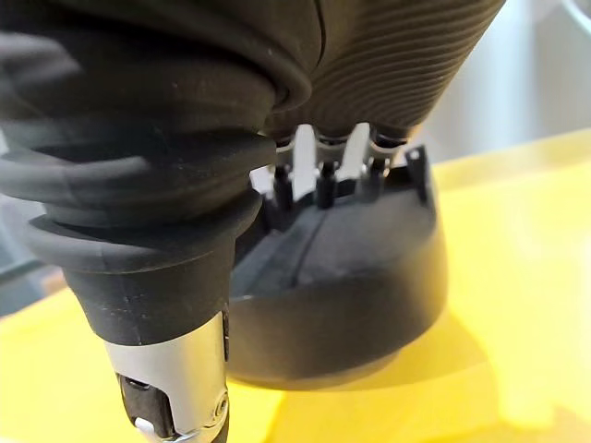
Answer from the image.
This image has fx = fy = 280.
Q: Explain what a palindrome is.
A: A palindrome is a word or phrase that reads the same forwards and backwards, such as "level".
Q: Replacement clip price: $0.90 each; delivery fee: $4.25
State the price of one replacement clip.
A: $0.90
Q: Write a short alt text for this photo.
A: Close-up of a ribbed black sleeve with a silver metal end beside a rounded black object, above a bright yellow surface.
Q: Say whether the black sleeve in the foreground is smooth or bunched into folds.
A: The black sleeve is bunched into thick, ring-like folds.
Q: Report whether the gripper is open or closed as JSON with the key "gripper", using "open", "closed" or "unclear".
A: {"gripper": "unclear"}
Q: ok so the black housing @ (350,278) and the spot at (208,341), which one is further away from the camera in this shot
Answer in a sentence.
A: Checking the black housing @ (350,278) against the spot at (208,341), the farther from the camera turns out to be the black housing @ (350,278).
